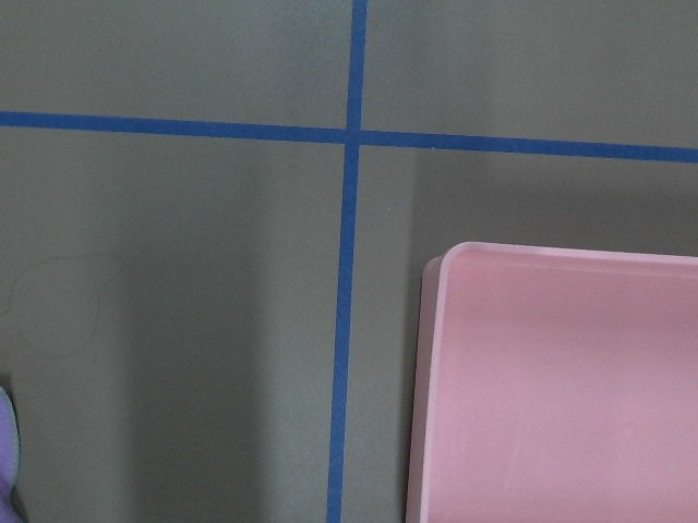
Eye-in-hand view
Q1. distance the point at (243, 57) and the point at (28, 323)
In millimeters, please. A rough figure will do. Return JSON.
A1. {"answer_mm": 235}

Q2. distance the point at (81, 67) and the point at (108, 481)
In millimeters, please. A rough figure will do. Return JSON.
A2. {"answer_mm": 287}

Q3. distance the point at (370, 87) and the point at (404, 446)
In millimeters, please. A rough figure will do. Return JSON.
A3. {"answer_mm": 252}

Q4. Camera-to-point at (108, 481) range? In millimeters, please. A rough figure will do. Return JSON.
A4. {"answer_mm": 351}

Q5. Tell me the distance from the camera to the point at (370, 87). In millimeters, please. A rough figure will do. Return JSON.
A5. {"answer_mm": 349}

